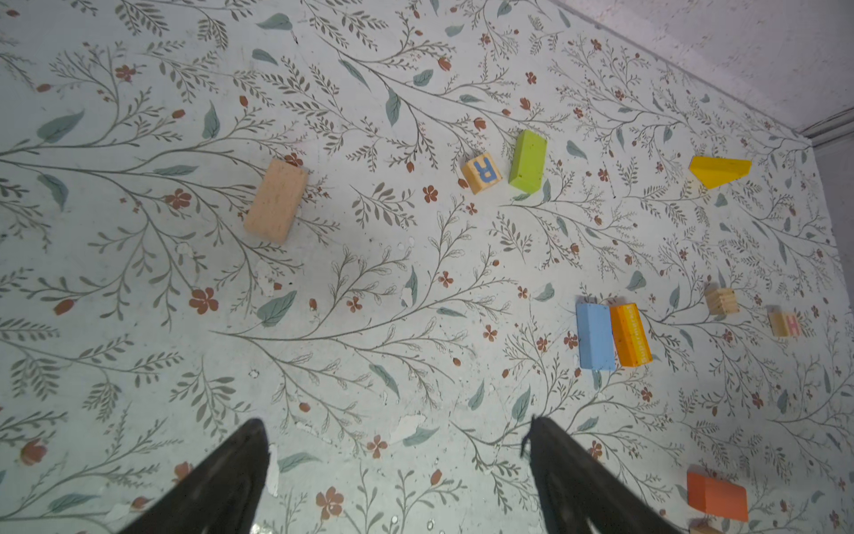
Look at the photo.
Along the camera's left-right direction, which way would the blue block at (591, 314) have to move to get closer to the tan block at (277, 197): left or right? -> left
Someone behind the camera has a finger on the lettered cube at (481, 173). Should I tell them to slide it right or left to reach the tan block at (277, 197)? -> left
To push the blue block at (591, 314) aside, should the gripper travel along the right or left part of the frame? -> right
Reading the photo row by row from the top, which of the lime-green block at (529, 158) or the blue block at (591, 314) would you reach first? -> the lime-green block
